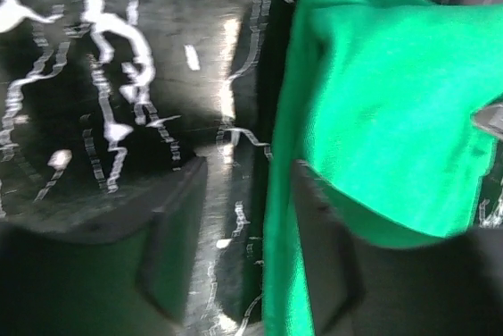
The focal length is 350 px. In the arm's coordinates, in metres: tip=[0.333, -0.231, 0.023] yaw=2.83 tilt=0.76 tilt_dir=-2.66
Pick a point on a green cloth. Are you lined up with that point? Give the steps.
Green cloth: at (391, 70)
Spot straight below the gripper: (229, 157)
Gap right in the image ≈ 0.067 m
Gap up in the image ≈ 0.039 m
Image right, in the arm's axes = (cos(yaw), sin(yaw)) = (cos(2.83), sin(2.83)) = (-0.952, 0.307)
Image up, in the arm's axes = (-sin(yaw), cos(yaw)) = (-0.307, -0.952)
Move = gap right × image right + gap up × image up = 0.067 × (-0.952, 0.307) + 0.039 × (-0.307, -0.952) = (-0.076, -0.017) m
Goal = tip + move = (0.333, -0.231) + (-0.076, -0.017) = (0.257, -0.248) m
Length of the move = √((-0.076)² + (-0.017)²) = 0.078 m
Lined up (within 0.02 m)? 0.078 ≥ 0.02, so no
